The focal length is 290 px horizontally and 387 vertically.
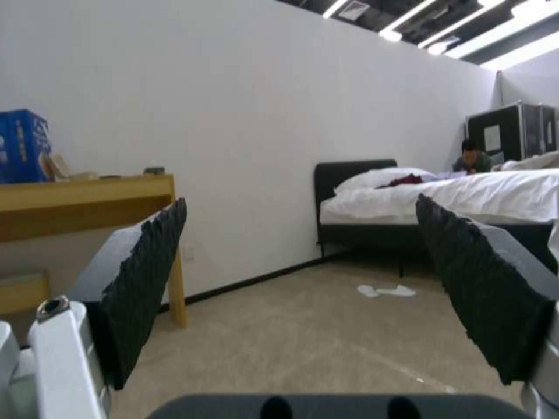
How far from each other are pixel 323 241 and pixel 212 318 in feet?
4.803

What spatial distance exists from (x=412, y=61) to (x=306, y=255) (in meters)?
2.886

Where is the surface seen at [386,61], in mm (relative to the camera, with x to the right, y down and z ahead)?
(1445, -1530, 3842)

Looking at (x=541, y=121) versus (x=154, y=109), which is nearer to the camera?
(x=154, y=109)

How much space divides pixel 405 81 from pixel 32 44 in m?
4.115

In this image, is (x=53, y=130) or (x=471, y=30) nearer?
(x=53, y=130)

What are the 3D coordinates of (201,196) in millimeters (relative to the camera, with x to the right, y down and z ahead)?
(-677, -89, 2436)

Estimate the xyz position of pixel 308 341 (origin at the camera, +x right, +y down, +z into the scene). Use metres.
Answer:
(0.147, 0.518, 1.491)

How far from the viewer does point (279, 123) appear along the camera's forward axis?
9.463 feet

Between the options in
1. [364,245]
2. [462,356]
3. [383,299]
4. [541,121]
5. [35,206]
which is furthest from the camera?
[541,121]

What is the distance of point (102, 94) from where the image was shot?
6.824ft

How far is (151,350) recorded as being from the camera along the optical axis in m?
1.626

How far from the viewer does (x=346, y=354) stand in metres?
1.322

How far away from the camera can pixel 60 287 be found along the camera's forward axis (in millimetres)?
1899

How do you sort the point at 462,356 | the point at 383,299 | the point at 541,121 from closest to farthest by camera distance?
the point at 462,356 → the point at 383,299 → the point at 541,121

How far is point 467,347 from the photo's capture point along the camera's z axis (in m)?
1.232

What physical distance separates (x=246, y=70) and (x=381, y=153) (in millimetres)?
1981

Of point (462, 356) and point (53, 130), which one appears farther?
point (53, 130)

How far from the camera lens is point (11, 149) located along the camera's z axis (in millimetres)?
1506

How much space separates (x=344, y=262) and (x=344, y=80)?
1657 mm

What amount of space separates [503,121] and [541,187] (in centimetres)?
362.1

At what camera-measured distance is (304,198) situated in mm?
3006

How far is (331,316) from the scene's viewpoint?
1.752 m
